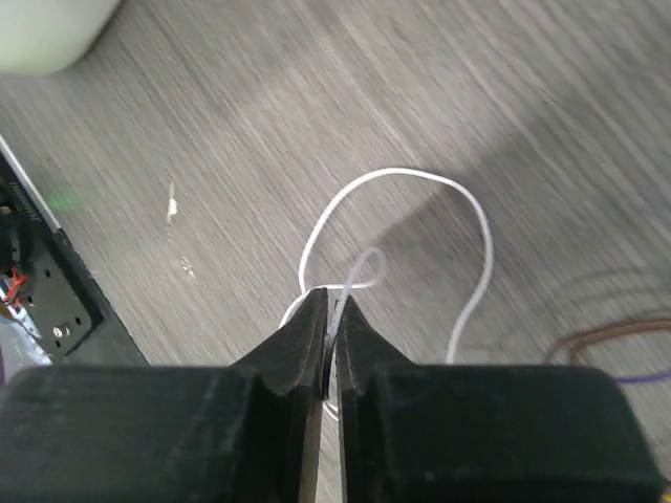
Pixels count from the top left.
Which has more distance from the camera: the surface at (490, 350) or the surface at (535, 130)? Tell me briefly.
The surface at (490, 350) lies farther out.

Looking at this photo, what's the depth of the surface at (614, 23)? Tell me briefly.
It's 12.3 centimetres away.

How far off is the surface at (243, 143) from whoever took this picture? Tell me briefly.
Depth: 19.5 centimetres.

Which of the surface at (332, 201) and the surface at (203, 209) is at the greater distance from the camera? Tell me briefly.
Looks like the surface at (203, 209).

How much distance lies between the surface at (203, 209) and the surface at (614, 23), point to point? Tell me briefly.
Best guess: 18.7 centimetres.

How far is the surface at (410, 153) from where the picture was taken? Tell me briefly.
Roughly 16.1 centimetres from the viewpoint.

